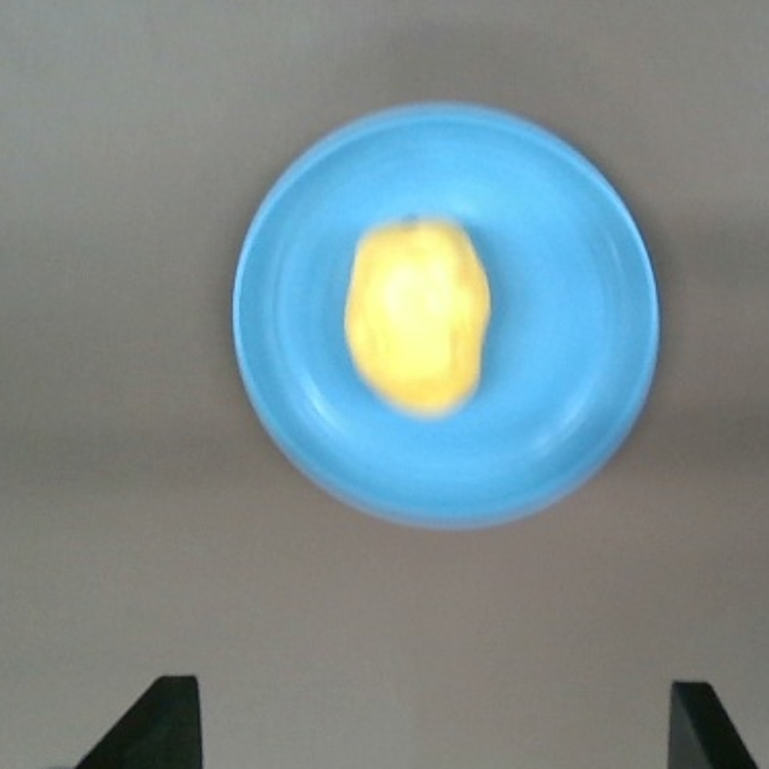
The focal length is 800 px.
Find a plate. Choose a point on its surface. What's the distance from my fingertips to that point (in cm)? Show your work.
Where the fingertips would meet: at (443, 697), depth ≈ 16.4 cm
Plate: at (557, 403), depth ≈ 40.4 cm
Ahead = object depth - fingertip depth = 40.4 - 16.4 = 24.0 cm
Right of the fingertips ≈ 4.2 cm
Down from the fingertips ≈ -6.2 cm
Straight-line distance = √(ahead² + right² + down²) = √(24.0² + 4.2² + (-6.2)²) = 25.1 cm
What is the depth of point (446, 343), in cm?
35.0
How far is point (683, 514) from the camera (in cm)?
43.3
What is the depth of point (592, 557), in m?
0.44
